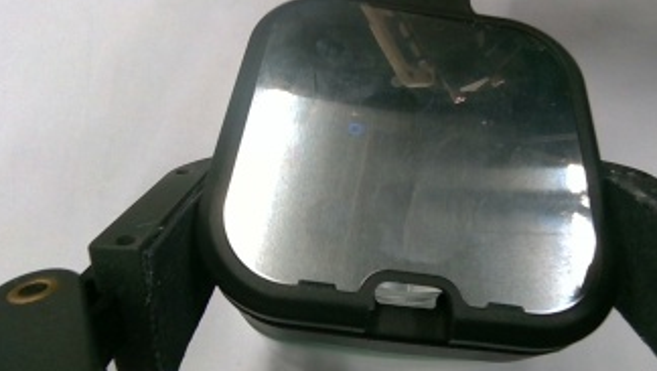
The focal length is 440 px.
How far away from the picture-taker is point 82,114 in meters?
0.19

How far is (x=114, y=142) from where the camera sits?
7.30 inches

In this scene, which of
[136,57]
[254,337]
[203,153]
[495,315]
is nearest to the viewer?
[495,315]

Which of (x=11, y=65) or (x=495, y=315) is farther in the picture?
(x=11, y=65)

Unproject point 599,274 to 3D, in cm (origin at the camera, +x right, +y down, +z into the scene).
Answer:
(4.4, 1.5, 6.9)

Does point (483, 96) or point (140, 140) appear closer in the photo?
point (483, 96)

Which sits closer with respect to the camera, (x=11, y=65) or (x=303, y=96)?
(x=303, y=96)

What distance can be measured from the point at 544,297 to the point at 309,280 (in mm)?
37

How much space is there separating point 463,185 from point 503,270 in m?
0.02

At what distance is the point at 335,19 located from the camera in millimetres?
88

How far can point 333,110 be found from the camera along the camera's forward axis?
8.0 cm

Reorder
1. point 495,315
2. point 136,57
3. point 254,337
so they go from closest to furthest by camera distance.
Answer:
point 495,315 → point 254,337 → point 136,57

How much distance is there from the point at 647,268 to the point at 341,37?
0.07m

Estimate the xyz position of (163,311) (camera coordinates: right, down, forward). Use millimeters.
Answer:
(-26, 20, 72)

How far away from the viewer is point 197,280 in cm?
8.4

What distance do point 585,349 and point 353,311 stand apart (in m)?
0.13

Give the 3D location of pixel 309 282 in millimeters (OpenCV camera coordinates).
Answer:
(-3, 15, 68)

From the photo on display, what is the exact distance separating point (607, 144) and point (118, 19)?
234 mm

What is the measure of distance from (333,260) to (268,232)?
0.01 meters

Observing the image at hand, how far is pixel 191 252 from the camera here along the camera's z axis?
0.08 m

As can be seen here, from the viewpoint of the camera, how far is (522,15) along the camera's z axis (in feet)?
0.72

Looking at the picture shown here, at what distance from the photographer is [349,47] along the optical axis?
0.09 metres

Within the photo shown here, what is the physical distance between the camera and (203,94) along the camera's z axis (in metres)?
0.20
